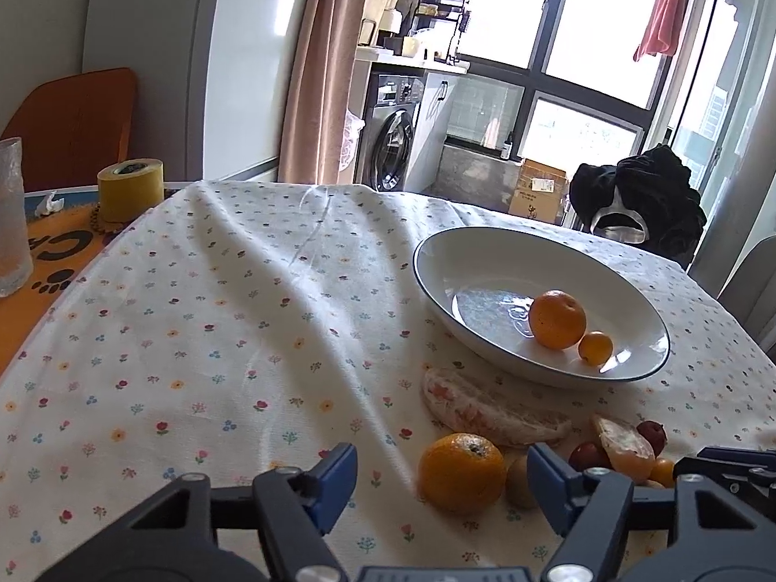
Operator: To tow the yellow tape roll further from the centre of the photo, which side of it should the rope be tied to, left or right?
Robot: Left.
Operator: If the arm must approach the orange located at <463, 473> from the side without crossing over the yellow tape roll in the image, should it come from the left or right?
Robot: Right.
Operator: If the orange located at <463, 473> were picked up and set down right beside the yellow tape roll, would it have moved mostly away from the camera or toward the camera?
Robot: Away from the camera.
